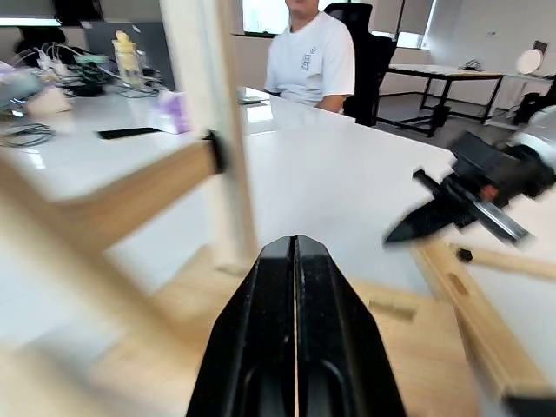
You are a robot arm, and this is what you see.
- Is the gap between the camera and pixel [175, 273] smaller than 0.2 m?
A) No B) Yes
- A)
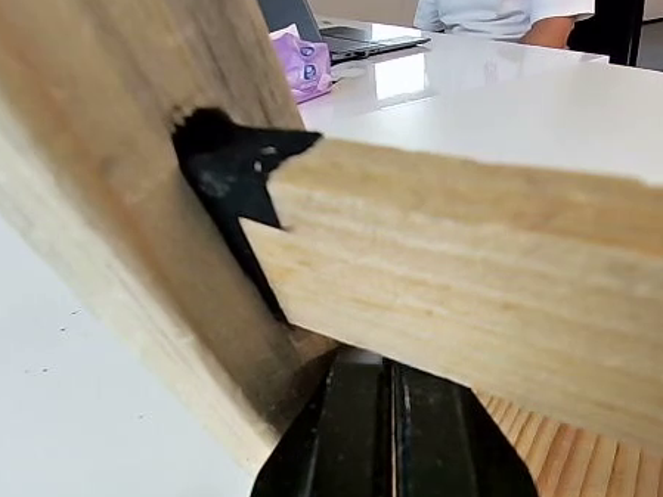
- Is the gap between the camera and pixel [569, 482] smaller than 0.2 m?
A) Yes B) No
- A)
